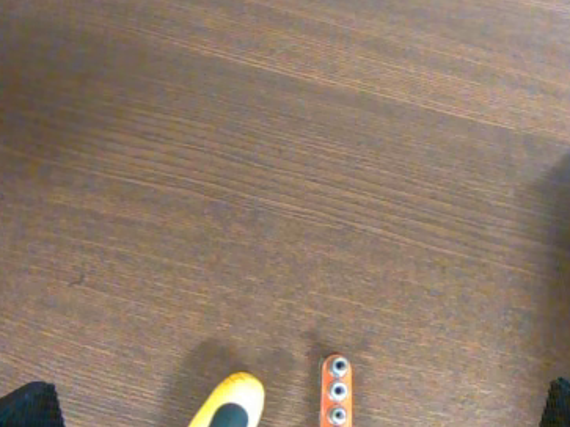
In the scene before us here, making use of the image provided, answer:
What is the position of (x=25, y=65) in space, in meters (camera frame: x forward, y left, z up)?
(0.356, 0.176, 0.101)

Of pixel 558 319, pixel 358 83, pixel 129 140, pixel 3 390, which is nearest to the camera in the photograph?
pixel 3 390

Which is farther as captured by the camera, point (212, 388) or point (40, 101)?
point (40, 101)

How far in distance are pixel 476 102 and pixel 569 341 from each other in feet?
0.57

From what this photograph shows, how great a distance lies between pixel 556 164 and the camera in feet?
1.14

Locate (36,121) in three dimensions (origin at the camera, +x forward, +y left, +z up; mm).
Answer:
(339, 161, 60)

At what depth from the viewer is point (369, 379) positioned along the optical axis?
0.938 ft

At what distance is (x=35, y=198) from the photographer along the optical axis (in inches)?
12.52

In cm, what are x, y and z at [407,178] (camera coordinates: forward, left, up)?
(33.7, -8.2, 2.3)

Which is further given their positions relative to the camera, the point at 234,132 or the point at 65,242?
the point at 234,132

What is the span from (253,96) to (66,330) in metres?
0.19

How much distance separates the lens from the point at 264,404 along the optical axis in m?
0.28

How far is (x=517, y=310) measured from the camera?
30.6 cm

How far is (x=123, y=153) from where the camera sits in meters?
0.33

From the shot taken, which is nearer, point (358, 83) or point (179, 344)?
point (179, 344)

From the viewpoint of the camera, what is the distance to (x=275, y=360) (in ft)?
0.94

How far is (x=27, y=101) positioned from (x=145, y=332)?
6.95 inches

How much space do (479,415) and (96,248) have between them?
24.3cm

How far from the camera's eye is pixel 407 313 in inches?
11.88

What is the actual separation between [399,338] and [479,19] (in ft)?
0.85

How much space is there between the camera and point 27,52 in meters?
0.36

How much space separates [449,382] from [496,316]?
5.1cm

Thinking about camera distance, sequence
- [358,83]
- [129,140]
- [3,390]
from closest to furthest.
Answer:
[3,390] → [129,140] → [358,83]
